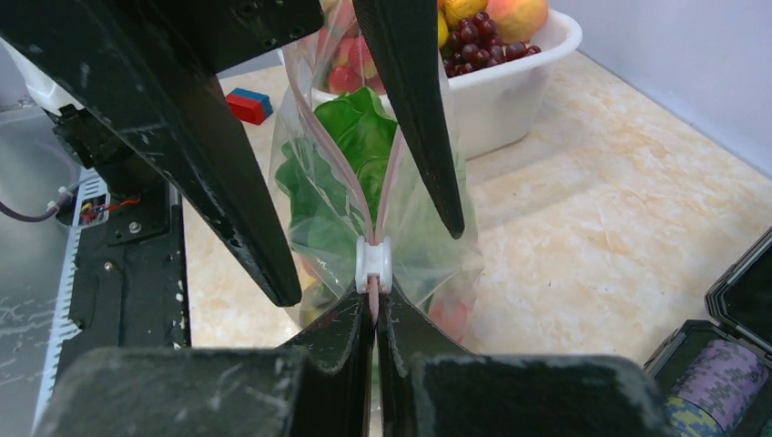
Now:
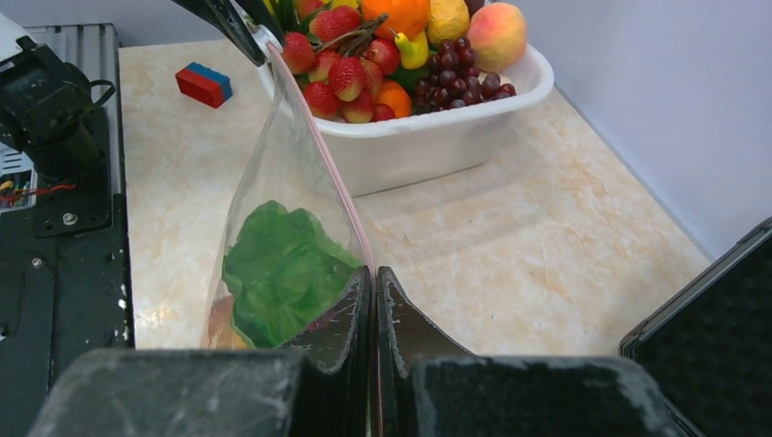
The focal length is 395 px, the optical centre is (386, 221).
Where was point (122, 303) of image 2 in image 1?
[179, 297]
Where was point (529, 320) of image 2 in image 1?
[593, 286]
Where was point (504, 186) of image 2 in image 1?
[549, 158]
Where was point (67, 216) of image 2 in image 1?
[133, 225]
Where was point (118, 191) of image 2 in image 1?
[176, 203]
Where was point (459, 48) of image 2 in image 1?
[478, 22]
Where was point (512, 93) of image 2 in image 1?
[538, 51]
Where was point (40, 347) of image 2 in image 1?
[110, 337]
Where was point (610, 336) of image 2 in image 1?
[694, 295]
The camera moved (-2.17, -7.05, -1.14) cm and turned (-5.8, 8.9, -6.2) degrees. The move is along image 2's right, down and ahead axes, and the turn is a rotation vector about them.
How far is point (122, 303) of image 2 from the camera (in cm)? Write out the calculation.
Same point in image 1: (179, 297)
Lens distortion: small
With the camera's turn undone = (179, 297) rotated by (5.8, -8.9, 6.2) degrees = (91, 234)
Parallax in y = 234 - 303 = -69 px
Pixels from centre = 234 - 221 = 13 px
Depth = (focal length * move down - pixels from centre * move ahead) / parallax = (395 * (-7.05) - 13 * (-1.14)) / (-69) = (-2784.75 - (-14.82)) / (-69) = -2769.93 / (-69) = 40.1 cm
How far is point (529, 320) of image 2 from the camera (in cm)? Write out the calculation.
Same point in image 1: (593, 286)
Lens distortion: small
With the camera's turn undone = (593, 286) rotated by (5.8, -8.9, 6.2) degrees = (513, 260)
Parallax in y = 260 - 320 = -60 px
Pixels from centre = 260 - 221 = 39 px
Depth = (focal length * move down - pixels from centre * move ahead) / parallax = (395 * (-7.05) - 39 * (-1.14)) / (-60) = (-2784.75 - (-44.46)) / (-60) = -2740.29 / (-60) = 45.7 cm
